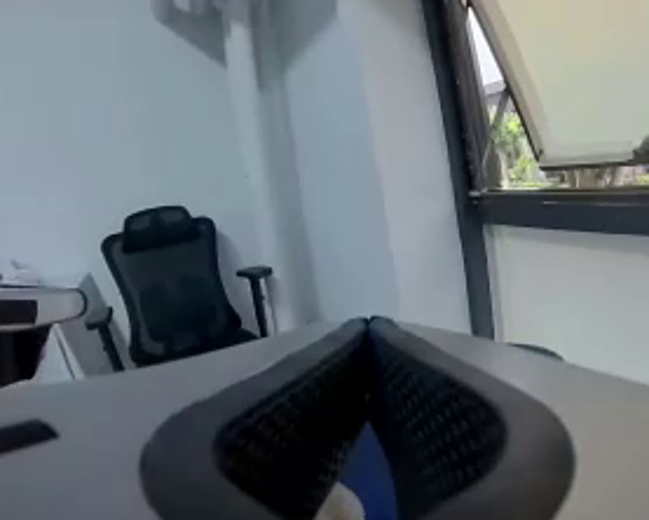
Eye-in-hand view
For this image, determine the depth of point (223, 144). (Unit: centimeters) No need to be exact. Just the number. 164
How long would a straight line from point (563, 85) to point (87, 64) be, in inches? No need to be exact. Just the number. 76
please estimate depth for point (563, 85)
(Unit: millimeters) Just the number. 766
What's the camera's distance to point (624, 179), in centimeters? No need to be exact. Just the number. 74
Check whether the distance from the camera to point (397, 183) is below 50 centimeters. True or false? false
